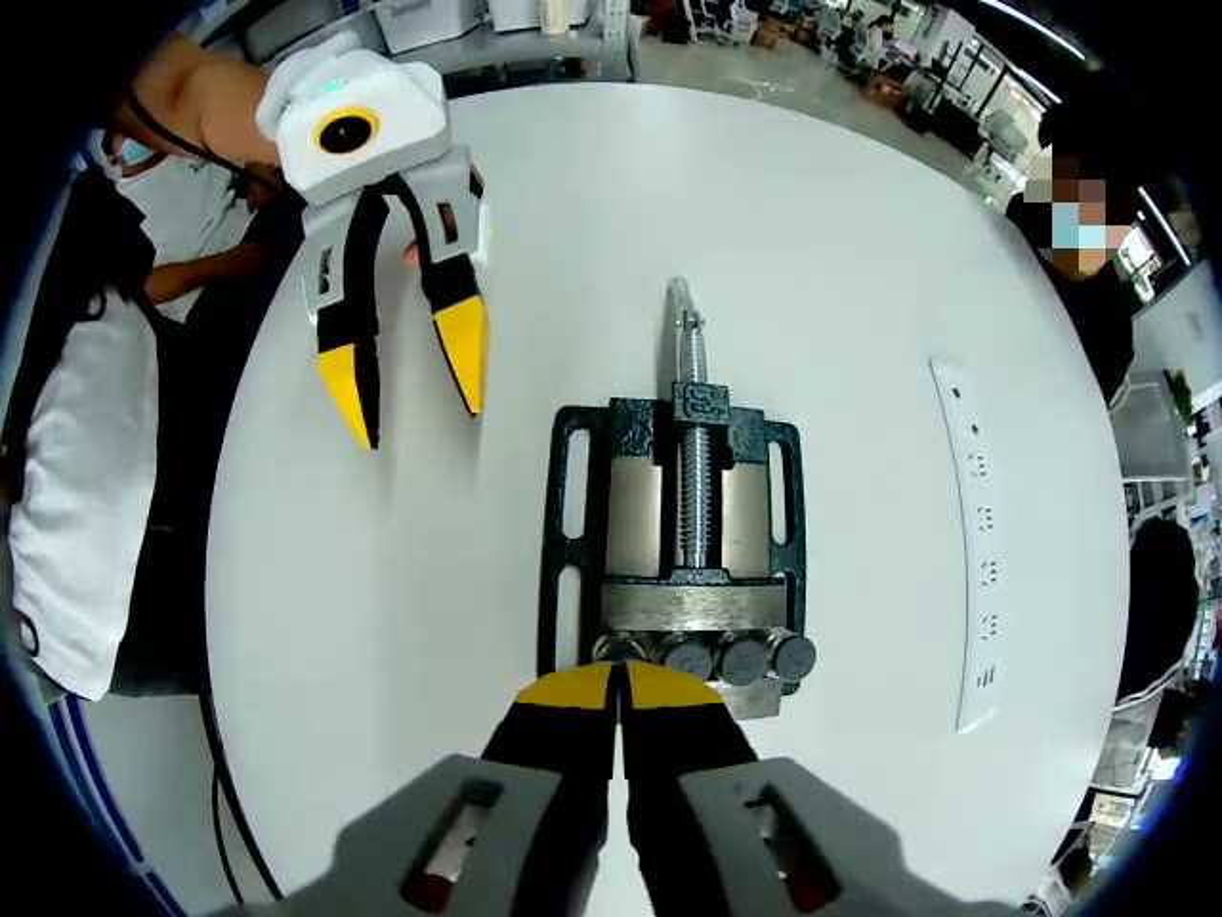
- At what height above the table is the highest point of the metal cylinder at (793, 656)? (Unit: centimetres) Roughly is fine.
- 6 centimetres
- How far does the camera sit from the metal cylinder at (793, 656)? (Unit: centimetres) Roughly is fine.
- 13 centimetres
